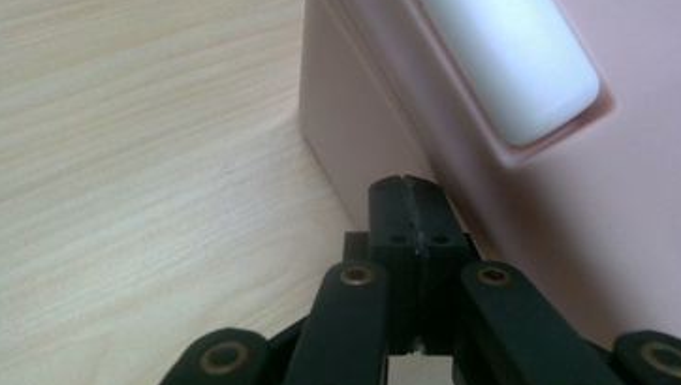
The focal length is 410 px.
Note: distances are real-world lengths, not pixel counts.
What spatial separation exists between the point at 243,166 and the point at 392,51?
137 mm

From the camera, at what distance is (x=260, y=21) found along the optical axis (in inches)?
8.91

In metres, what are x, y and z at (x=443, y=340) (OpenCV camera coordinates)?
(0.021, 0.030, 0.082)

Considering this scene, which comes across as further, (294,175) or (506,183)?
(294,175)

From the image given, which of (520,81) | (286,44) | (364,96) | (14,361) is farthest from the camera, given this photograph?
(286,44)

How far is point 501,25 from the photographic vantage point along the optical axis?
73mm

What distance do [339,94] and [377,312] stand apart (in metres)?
0.101

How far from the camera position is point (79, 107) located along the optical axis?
202 mm

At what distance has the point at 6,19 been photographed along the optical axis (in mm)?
205

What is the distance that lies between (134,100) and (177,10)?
0.181 ft

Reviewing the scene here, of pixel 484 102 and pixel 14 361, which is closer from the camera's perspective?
pixel 484 102

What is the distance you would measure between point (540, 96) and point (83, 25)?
22.5 centimetres

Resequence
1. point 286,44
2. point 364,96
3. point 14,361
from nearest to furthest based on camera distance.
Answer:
point 364,96
point 14,361
point 286,44

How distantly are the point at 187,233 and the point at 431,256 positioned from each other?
0.152 m

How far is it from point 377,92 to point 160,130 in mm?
138

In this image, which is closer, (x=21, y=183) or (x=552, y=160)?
(x=552, y=160)

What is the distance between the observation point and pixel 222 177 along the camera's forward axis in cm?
20.7

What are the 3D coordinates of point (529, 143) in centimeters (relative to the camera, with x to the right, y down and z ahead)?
(3.8, -1.0, 7.9)

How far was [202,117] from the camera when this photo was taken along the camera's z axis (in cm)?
21.1

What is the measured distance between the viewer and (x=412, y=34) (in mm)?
82

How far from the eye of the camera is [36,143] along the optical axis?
0.197 meters

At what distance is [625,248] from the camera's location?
0.078m

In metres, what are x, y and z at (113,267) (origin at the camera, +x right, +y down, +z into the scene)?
(-0.103, 0.034, 0.192)
